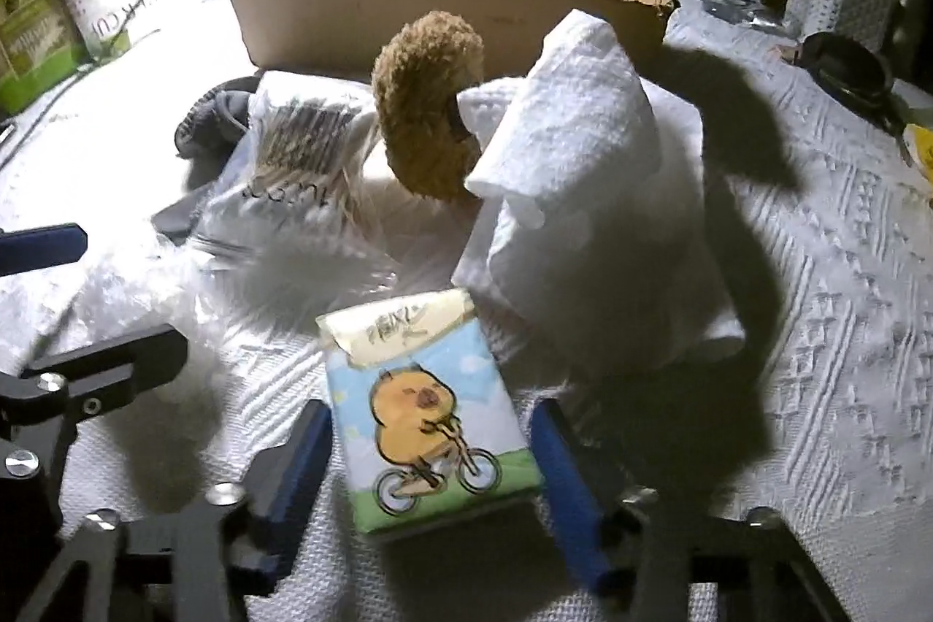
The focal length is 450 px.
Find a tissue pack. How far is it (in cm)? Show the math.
Pixel: (427, 426)
Edges: (338, 430), (505, 388)
Size in the image = √((505 - 338)² + (430 - 388)²) = 172 px
True size ≈ 4.4 cm
Distance from the camera = focal length × true size / size in the image = 450 × 4.4 / 172 = 11.5 cm
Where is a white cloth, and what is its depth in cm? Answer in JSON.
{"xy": [589, 232], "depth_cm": 11.4}
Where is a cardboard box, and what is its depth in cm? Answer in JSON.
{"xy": [325, 8], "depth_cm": 21.6}
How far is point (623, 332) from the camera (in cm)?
12.7
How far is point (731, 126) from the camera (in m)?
0.21
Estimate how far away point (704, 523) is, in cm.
6.6
